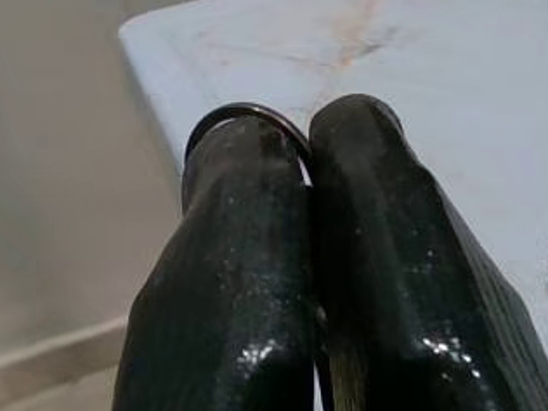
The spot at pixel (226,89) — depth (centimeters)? Estimated at 34.2 cm.
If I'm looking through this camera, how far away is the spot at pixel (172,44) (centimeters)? 38.7 cm or so.
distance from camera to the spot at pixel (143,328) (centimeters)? It's 6.4 cm away.
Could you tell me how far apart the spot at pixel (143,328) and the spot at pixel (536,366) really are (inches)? It comes to 1.4 in.
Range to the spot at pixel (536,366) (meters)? The camera is 0.066 m from the spot at pixel (536,366).
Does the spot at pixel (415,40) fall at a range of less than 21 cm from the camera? no
